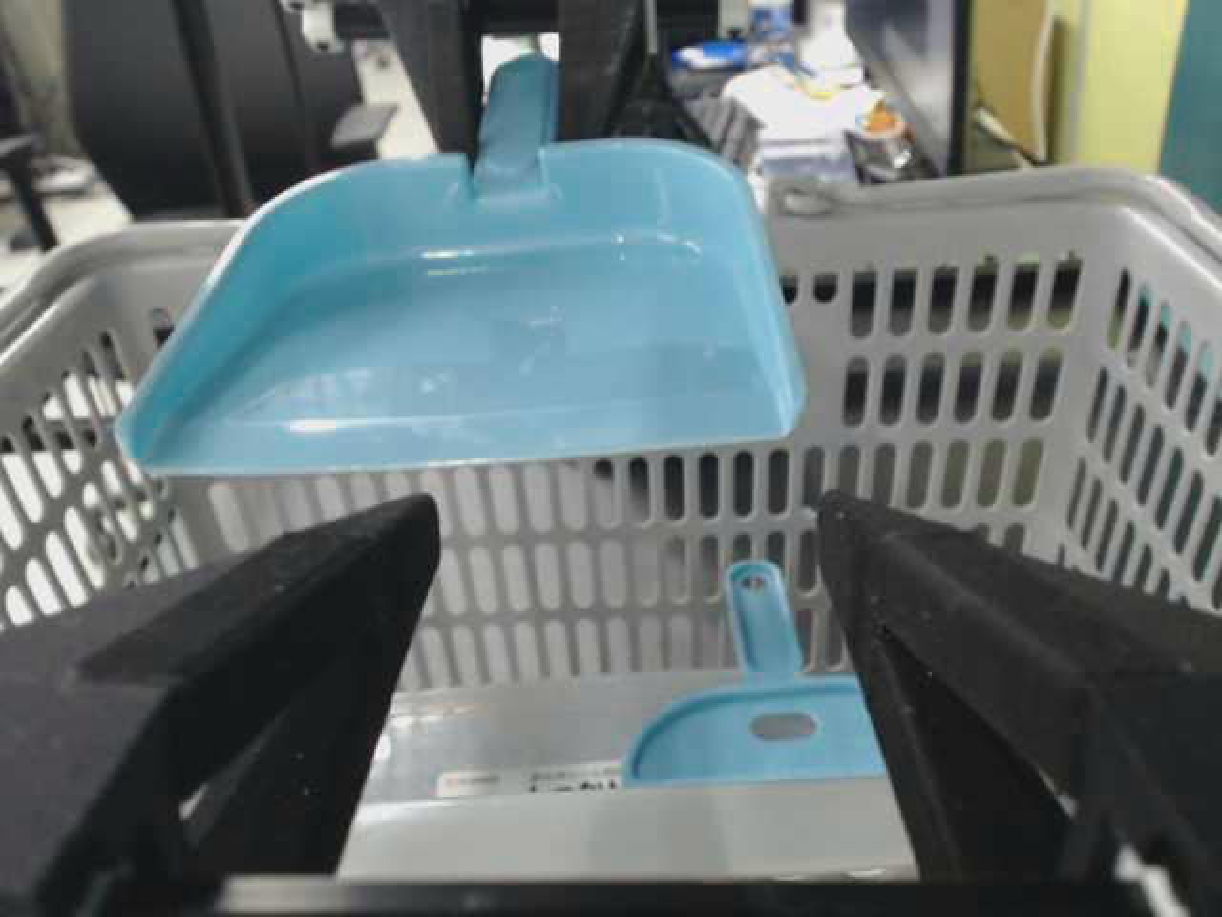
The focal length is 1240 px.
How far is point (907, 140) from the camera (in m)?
1.353
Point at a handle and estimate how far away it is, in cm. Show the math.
Pixel: (760, 621)
Opposite edges: (732, 629), (790, 614)
Size in pixels = sqrt((790 - 732)^2 + (629 - 614)^2) = 60 px
True size ≈ 2.5 cm
Distance = focal length * true size / size in pixels = 1240 * 2.5 / 60 = 51.7 cm
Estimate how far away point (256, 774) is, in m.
0.121
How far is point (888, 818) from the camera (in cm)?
22.9
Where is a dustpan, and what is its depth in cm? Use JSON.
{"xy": [783, 725], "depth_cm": 44.5}
